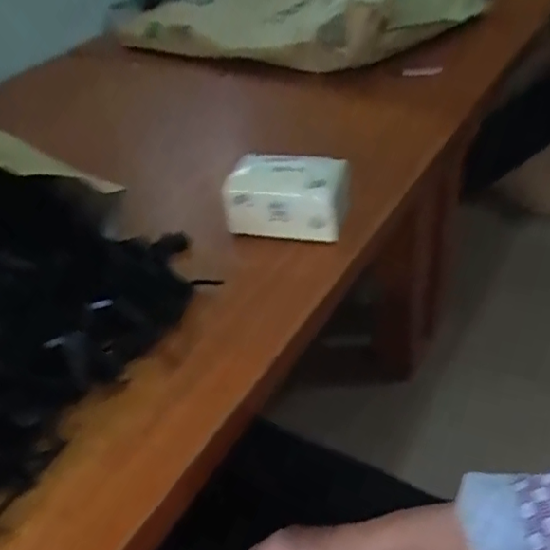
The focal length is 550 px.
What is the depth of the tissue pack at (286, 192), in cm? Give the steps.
Edges: (222, 197), (349, 197)
Real size ≈ 15.6 cm
Apparent size = 349 - 222 = 127 px
Depth = focal length · real size / apparent size = 550 · 15.6 / 127 = 67.6 cm
